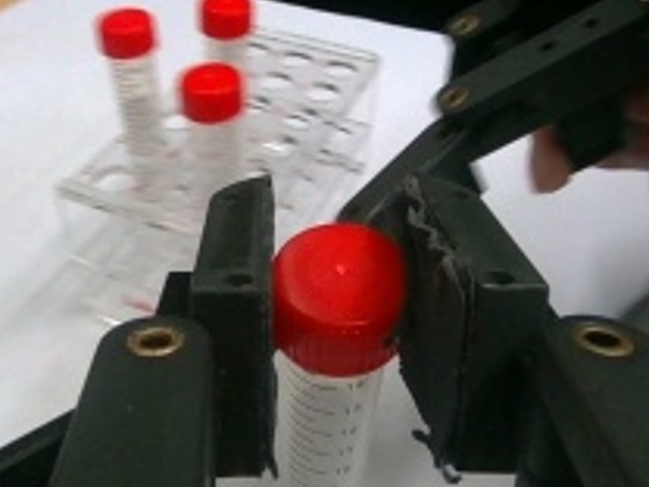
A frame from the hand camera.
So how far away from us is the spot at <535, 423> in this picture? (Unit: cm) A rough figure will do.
8 centimetres
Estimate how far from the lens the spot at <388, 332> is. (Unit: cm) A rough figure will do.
9 centimetres
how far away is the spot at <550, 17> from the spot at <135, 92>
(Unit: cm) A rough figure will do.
15 centimetres
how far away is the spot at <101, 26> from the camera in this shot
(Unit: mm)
231 millimetres
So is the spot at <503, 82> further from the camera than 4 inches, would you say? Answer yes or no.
Yes
